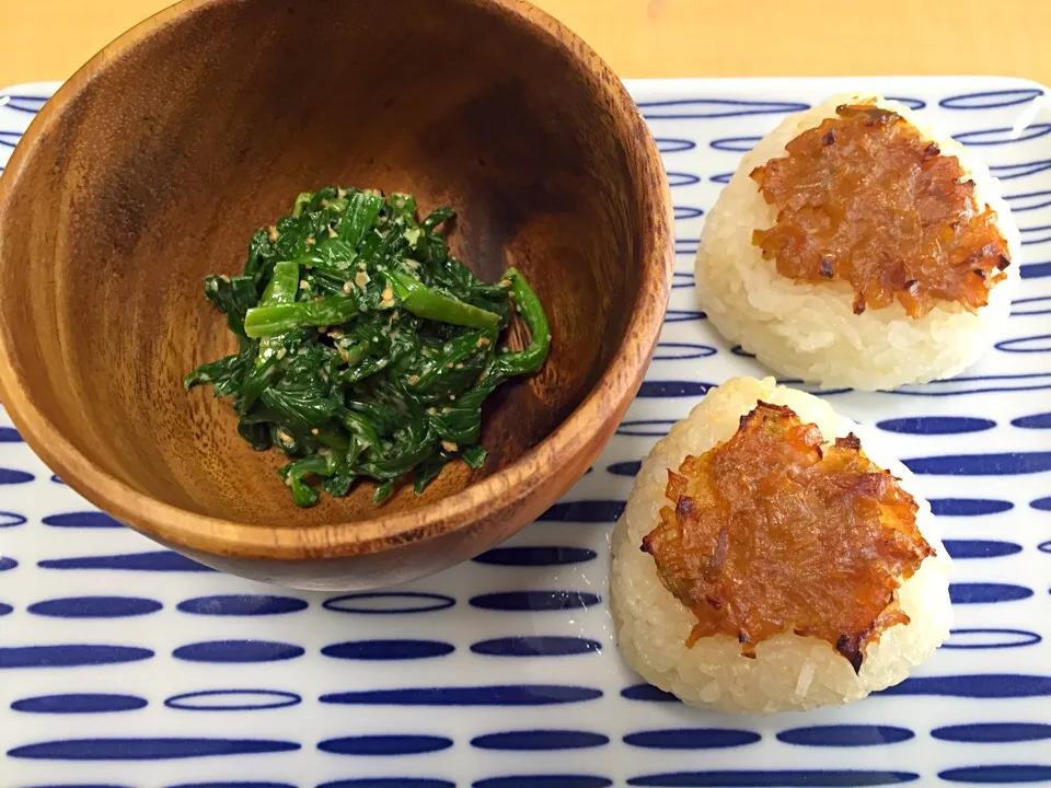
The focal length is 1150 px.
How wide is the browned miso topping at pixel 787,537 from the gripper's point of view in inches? ~1.8 inches
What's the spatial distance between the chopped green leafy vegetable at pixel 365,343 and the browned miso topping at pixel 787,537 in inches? ~3.3 inches
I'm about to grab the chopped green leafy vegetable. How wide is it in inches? ~2.6 inches
